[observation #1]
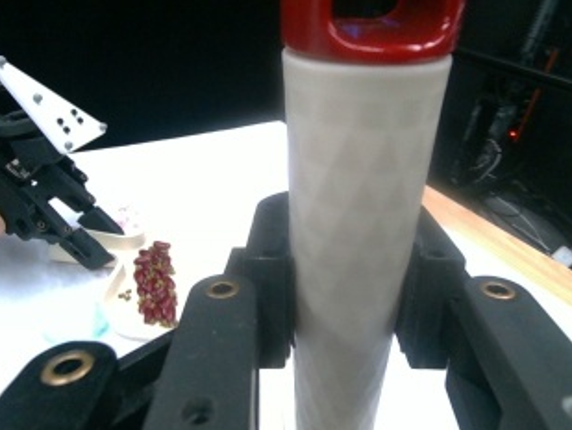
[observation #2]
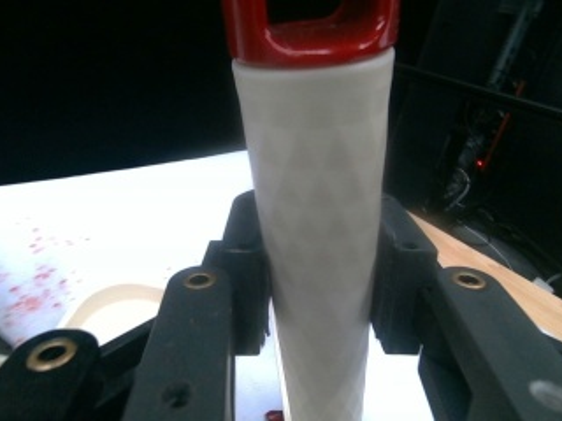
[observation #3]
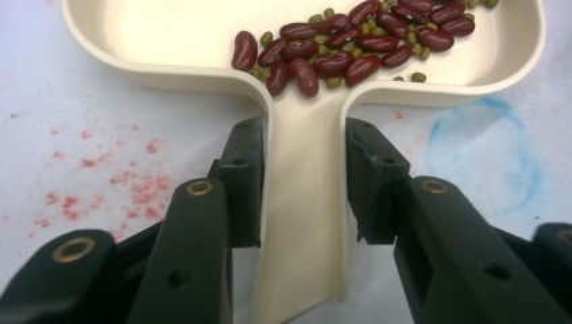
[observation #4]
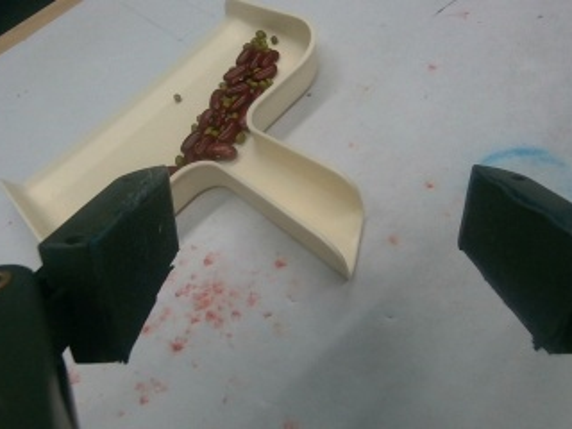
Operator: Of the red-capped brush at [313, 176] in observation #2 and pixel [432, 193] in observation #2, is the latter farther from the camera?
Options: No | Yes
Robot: Yes
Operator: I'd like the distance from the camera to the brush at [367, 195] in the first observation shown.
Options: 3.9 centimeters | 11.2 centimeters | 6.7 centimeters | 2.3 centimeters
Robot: 6.7 centimeters
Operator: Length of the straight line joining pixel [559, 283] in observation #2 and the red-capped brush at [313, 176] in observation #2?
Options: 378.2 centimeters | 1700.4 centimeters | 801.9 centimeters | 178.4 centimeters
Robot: 178.4 centimeters
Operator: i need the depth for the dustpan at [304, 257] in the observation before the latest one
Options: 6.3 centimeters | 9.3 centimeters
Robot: 9.3 centimeters
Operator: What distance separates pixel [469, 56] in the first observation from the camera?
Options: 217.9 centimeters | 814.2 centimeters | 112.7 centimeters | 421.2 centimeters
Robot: 112.7 centimeters
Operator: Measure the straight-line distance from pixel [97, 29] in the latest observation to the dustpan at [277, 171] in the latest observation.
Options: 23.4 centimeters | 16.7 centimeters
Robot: 23.4 centimeters
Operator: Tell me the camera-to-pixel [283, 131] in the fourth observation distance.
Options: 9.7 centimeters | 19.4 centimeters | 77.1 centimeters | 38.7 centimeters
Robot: 19.4 centimeters
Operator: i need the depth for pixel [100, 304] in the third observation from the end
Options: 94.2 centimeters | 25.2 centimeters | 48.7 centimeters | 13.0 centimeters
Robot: 25.2 centimeters
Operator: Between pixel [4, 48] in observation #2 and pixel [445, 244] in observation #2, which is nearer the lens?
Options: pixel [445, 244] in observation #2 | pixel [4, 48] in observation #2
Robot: pixel [445, 244] in observation #2
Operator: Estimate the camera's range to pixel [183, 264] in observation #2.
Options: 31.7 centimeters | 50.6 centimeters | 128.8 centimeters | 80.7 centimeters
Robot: 31.7 centimeters
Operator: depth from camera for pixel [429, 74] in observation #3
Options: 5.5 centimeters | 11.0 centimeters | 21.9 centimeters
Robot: 11.0 centimeters
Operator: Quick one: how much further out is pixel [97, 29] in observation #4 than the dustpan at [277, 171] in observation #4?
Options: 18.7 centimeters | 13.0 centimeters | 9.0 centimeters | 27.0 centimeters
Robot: 13.0 centimeters
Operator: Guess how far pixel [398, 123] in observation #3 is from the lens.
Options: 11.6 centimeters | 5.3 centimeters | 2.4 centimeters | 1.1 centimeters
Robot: 11.6 centimeters
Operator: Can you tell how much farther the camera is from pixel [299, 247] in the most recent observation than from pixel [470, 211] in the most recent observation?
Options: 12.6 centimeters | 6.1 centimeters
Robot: 6.1 centimeters
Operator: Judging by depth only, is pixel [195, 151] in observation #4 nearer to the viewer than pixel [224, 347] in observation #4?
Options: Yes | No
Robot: No
